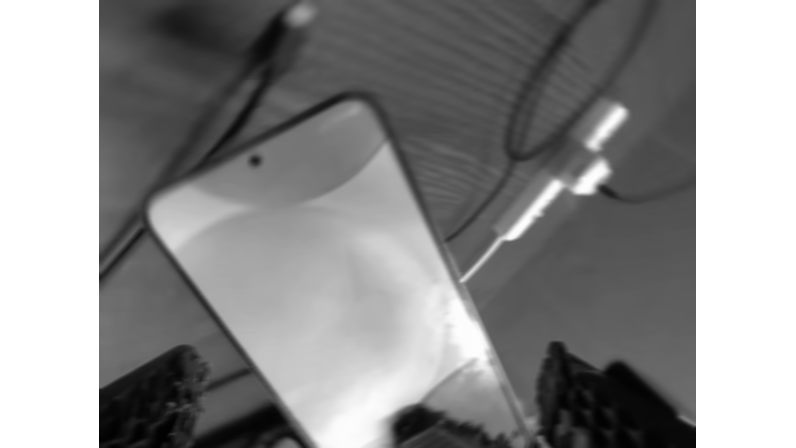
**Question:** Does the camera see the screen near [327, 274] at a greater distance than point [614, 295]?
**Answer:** No

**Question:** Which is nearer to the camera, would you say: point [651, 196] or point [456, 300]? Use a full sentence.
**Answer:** Looking at point [651, 196] and point [456, 300], the camera sits closer to point [456, 300].

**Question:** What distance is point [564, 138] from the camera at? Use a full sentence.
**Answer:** The estimated depth of point [564, 138] from the camera is 19.2 in.

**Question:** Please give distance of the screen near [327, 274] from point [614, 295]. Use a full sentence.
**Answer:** The distance separating the screen near [327, 274] and point [614, 295] is roughly 33.0 in.

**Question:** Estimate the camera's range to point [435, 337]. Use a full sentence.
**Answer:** Judging by eye, point [435, 337] is 5.5 in from the camera.

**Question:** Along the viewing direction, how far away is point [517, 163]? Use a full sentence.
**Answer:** The depth of point [517, 163] is 17.5 in.

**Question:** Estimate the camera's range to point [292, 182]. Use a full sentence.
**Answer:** Point [292, 182] lies at roughly 4.4 in from the camera.

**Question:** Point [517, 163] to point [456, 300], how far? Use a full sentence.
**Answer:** From point [517, 163] to point [456, 300] it is 13.4 in.

